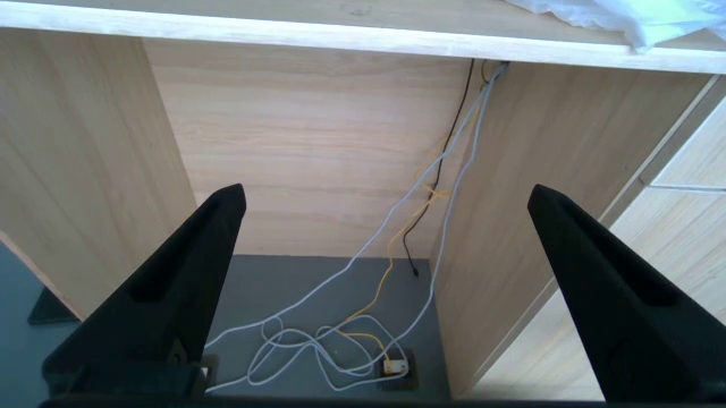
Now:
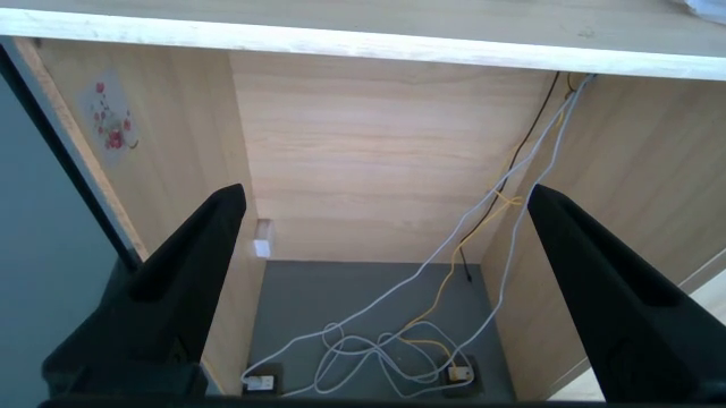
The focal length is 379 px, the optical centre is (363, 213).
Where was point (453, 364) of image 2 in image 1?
[386, 357]
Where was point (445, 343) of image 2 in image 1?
[380, 337]
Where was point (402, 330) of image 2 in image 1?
[341, 323]
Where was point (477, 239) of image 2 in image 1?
[421, 234]
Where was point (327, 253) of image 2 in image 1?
[273, 246]
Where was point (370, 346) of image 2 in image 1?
[307, 339]
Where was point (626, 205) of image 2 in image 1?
[523, 195]
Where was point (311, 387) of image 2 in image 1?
[244, 378]
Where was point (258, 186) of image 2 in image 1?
[193, 179]
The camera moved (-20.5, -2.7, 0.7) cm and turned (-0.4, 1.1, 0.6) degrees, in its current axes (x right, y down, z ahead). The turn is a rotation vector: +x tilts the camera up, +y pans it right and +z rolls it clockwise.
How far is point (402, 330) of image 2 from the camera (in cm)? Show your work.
In image 1: (341, 323)
Lens distortion: small
Without the rotation = (341, 323) rotated by (0.4, -1.1, -0.6) degrees = (335, 321)
Shift in x = 335 - 402 = -67 px
Pixels from centre = 335 - 363 = -28 px
Depth = (focal length * move right - pixels from centre * move ahead) / shift = (379 * (-20.5) - (-28) * 0.7) / (-67) = (-7769.5 - (-19.6)) / (-67) = -7749.9 / (-67) = 115.7 cm
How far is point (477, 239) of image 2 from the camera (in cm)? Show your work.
In image 1: (421, 234)
Lens distortion: small
Without the rotation = (421, 234) rotated by (0.4, -1.1, -0.6) degrees = (414, 231)
Shift in x = 414 - 477 = -63 px
Pixels from centre = 414 - 363 = 51 px
Depth = (focal length * move right - pixels from centre * move ahead) / shift = (379 * (-20.5) - 51 * 0.7) / (-63) = (-7769.5 - 35.7) / (-63) = -7805.2 / (-63) = 123.9 cm
